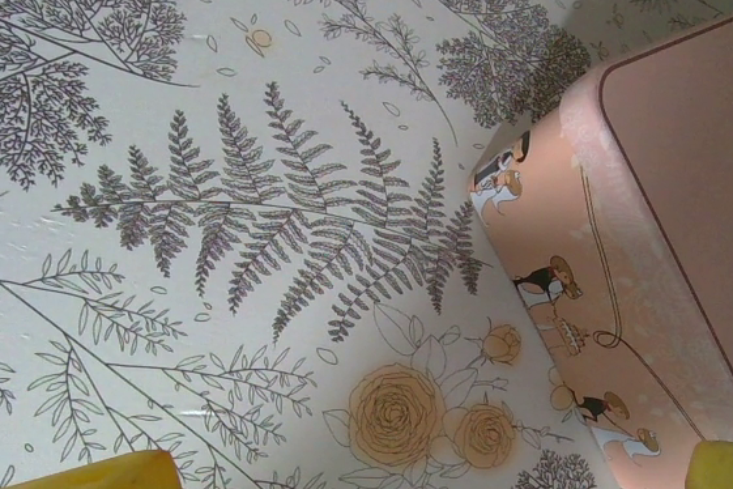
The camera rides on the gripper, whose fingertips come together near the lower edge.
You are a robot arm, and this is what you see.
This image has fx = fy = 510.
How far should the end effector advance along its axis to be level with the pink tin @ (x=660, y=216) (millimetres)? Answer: 81 mm.
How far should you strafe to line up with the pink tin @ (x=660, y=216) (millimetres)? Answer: Right by 71 mm.
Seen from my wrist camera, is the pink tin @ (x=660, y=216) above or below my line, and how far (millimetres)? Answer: Up by 23 mm.
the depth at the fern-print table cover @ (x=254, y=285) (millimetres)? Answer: 188 mm.
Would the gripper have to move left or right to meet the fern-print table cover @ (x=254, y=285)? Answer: Left.
